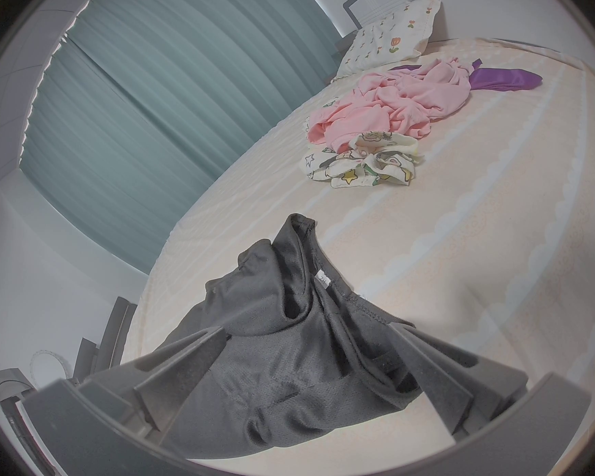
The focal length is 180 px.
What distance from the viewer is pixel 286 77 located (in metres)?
1.092

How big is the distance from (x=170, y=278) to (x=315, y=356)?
61.5 centimetres

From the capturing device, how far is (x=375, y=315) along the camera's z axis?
120 mm

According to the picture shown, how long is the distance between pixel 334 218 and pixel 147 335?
0.631 m

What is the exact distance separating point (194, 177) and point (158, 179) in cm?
35.7

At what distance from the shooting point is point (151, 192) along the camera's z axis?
4.493ft

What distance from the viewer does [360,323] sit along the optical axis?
0.397 ft

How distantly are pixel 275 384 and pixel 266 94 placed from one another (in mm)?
1625

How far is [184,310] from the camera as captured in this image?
12.71 inches

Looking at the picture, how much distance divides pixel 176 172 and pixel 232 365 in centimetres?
171.0

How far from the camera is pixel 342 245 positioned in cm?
17.8

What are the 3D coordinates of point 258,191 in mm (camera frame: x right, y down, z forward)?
(-96, -115, 424)

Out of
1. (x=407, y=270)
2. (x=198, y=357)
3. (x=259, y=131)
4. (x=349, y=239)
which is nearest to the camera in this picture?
(x=198, y=357)

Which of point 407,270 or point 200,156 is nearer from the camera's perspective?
point 407,270

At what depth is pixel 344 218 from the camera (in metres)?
0.197

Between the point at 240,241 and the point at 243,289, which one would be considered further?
the point at 240,241

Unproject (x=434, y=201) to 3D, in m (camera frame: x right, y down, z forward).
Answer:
(0.128, -0.034, 0.138)

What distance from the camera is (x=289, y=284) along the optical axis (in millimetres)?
171

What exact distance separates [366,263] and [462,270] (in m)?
0.077

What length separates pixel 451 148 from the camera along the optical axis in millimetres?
152

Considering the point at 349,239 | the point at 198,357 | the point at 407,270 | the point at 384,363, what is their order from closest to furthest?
1. the point at 198,357
2. the point at 384,363
3. the point at 407,270
4. the point at 349,239

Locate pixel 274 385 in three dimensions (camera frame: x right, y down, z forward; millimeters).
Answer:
(-18, 115, 113)

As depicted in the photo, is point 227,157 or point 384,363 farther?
point 227,157
